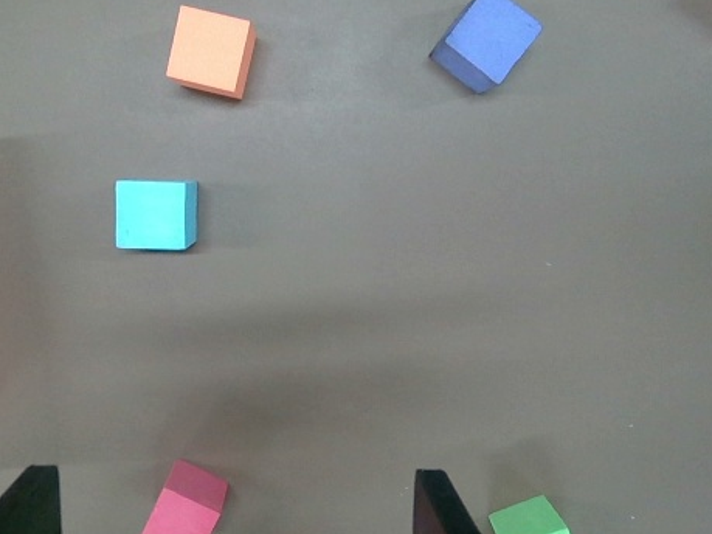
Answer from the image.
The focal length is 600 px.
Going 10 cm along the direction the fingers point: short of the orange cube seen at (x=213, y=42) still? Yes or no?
Yes
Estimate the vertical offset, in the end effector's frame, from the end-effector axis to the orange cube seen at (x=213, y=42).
21.0 cm up
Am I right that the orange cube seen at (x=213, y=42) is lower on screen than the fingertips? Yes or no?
No
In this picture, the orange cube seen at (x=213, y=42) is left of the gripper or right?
Left
